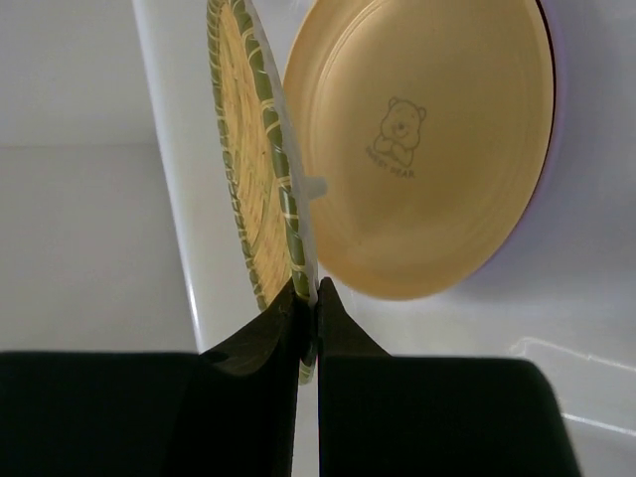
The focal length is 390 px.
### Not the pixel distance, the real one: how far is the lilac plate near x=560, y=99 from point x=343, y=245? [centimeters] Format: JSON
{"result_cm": 14.7}

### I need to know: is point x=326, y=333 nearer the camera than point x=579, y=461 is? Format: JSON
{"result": true}

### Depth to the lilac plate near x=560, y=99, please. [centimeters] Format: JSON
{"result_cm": 17.5}

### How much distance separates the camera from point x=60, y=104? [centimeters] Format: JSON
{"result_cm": 48.5}

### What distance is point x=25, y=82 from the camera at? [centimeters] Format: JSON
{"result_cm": 42.4}

